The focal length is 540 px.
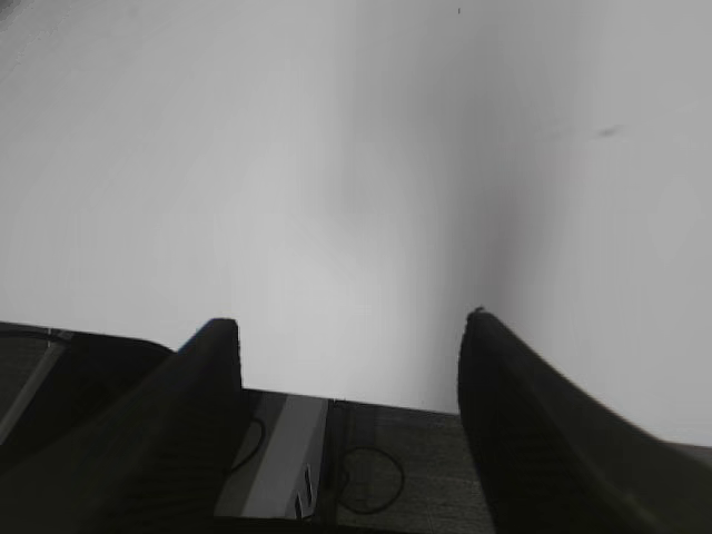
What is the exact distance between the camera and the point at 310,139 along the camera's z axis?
12.72 inches

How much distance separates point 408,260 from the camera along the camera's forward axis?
338 millimetres

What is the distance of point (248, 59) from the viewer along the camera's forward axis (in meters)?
0.314

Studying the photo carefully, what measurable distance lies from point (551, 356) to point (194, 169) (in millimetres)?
250

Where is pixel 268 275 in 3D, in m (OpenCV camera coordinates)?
(-0.057, 0.018, 0.346)

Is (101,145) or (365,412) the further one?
(365,412)

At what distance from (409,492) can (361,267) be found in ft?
3.664

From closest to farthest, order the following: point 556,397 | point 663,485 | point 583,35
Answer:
point 663,485
point 556,397
point 583,35

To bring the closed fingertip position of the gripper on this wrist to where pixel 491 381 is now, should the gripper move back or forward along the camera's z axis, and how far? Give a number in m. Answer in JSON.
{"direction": "back", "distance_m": 0.021}

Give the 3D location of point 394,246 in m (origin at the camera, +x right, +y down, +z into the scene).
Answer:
(0.022, 0.000, 0.336)

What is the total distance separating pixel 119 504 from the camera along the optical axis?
60mm

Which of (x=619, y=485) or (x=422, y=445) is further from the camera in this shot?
(x=422, y=445)

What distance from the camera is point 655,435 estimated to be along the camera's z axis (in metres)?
0.354

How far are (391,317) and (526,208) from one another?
0.107 metres

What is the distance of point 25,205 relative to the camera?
13.56 inches

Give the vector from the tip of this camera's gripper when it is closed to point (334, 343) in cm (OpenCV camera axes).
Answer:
(-1.5, 3.7, 23.4)

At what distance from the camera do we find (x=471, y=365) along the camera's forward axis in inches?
4.40

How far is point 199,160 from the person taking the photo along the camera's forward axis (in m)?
0.330

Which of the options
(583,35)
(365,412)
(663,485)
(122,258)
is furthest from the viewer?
(365,412)

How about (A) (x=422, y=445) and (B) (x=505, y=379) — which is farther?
(A) (x=422, y=445)

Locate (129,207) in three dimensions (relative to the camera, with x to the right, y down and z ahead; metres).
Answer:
(-0.142, -0.024, 0.341)

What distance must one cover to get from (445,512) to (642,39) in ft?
4.099

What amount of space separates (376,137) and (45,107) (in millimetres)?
198

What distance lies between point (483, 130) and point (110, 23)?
0.221 m

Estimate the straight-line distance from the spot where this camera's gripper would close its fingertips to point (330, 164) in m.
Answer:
0.219

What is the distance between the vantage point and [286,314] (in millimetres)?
352

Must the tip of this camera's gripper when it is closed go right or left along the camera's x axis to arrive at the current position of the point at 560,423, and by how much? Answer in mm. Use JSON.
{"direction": "right", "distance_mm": 30}
